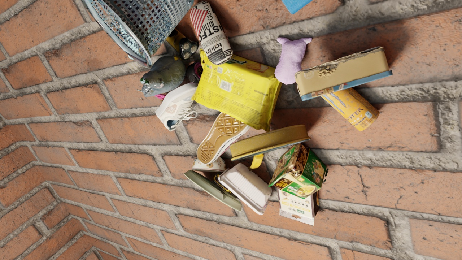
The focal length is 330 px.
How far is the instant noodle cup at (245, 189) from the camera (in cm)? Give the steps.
Endpoints: (221, 174), (264, 210)
Physical span: about 17.7 cm
Apparent span = sqrt((264 - 221)^2 + (210 - 174)^2) = 56 px
Distance from the camera = focal length * physical span / apparent span = 330 * 17.7 / 56 = 104.3 cm
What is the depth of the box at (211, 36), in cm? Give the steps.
Endpoints: (196, 4), (224, 63)
Physical span: about 15.6 cm
Apparent span = sqrt((224 - 196)^2 + (63 - 4)^2) = 65 px
Distance from the camera = focal length * physical span / apparent span = 330 * 15.6 / 65 = 79.2 cm
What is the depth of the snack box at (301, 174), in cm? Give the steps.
Endpoints: (306, 146), (287, 192)
Physical span: about 13.5 cm
Apparent span = sqrt((306 - 287)^2 + (192 - 146)^2) = 50 px
Distance from the camera = focal length * physical span / apparent span = 330 * 13.5 / 50 = 89.1 cm
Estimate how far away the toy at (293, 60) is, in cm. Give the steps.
Endpoints: (285, 37), (285, 84)
Physical span: about 10.5 cm
Apparent span = 84 - 37 = 47 px
Distance from the camera = focal length * physical span / apparent span = 330 * 10.5 / 47 = 73.7 cm
